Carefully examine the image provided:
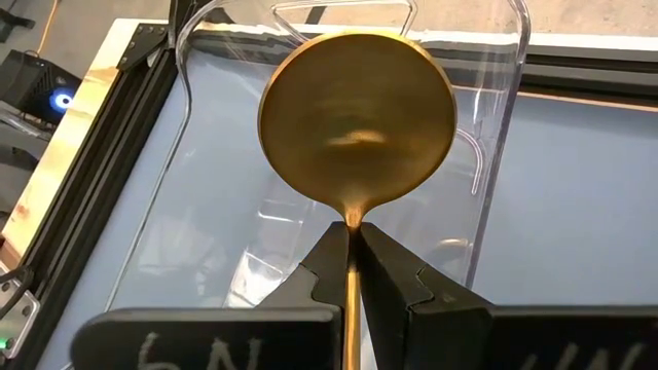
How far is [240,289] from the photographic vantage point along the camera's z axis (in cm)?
24.5

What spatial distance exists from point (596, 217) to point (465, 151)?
0.075m

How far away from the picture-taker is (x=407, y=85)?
102 millimetres

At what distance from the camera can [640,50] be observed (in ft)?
0.563

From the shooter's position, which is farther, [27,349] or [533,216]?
[27,349]

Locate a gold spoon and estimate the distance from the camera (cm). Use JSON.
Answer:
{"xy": [355, 113], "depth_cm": 10.6}

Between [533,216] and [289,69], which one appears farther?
[533,216]

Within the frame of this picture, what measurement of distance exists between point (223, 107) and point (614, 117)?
0.286 metres

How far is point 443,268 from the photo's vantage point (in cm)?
19.3

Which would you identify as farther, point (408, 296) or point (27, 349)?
point (27, 349)

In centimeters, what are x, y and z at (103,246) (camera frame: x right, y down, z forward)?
(-21.7, 6.2, 32.3)

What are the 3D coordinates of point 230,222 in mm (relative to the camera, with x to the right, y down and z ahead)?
(-77, 32, 267)

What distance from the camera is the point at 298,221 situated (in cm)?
24.2

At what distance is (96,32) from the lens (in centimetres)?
234.2

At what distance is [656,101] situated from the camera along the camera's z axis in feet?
0.568

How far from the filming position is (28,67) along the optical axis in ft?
4.579

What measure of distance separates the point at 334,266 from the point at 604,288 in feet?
0.532

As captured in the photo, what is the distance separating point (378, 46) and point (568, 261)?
153mm
